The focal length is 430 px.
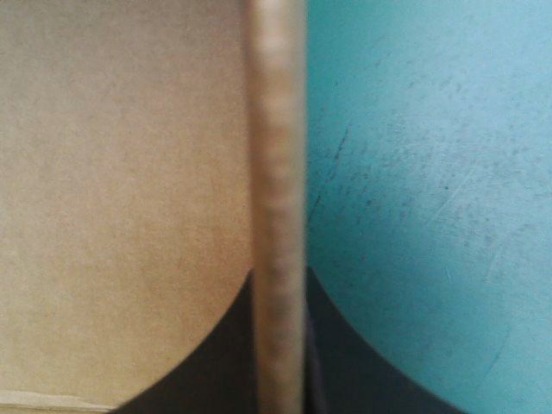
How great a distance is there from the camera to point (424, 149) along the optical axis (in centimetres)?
29.7

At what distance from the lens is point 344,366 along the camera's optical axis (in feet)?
0.24

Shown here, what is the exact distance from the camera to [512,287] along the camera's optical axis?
0.869 feet

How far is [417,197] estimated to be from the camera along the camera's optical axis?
0.29 meters

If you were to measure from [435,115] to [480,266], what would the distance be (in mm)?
105

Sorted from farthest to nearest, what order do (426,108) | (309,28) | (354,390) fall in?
(309,28)
(426,108)
(354,390)

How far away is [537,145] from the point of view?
27.3 centimetres

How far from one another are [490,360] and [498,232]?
0.256 feet

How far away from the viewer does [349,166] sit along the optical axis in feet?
1.03

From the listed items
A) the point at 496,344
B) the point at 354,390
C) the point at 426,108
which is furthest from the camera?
the point at 426,108

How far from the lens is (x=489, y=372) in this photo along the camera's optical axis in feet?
0.86

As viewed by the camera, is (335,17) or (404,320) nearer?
(404,320)

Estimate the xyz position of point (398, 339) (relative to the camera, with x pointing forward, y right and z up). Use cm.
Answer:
(28.3, 8.2, -10.1)

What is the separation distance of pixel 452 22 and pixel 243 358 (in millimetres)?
302

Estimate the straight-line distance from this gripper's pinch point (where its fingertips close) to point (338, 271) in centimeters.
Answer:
18.9

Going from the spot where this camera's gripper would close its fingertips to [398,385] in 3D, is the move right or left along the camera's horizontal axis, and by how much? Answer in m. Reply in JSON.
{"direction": "right", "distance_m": 0.018}

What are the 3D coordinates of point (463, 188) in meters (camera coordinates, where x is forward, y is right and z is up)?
(0.284, 0.125, -0.001)

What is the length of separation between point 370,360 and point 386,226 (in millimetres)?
231

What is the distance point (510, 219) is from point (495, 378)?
0.318 feet

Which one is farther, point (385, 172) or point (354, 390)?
point (385, 172)

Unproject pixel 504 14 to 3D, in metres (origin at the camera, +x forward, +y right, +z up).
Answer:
(0.294, 0.156, 0.118)

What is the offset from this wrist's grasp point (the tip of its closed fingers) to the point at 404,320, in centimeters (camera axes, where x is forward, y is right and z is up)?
(16.1, 8.4, -5.6)

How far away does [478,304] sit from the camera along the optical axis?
270 millimetres

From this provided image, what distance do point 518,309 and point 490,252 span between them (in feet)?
0.12

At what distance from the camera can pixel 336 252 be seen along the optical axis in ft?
1.01

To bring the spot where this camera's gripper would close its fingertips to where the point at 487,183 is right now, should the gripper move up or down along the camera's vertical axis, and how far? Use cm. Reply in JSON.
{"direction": "up", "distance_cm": 3.5}

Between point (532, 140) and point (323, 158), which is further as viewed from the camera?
point (323, 158)
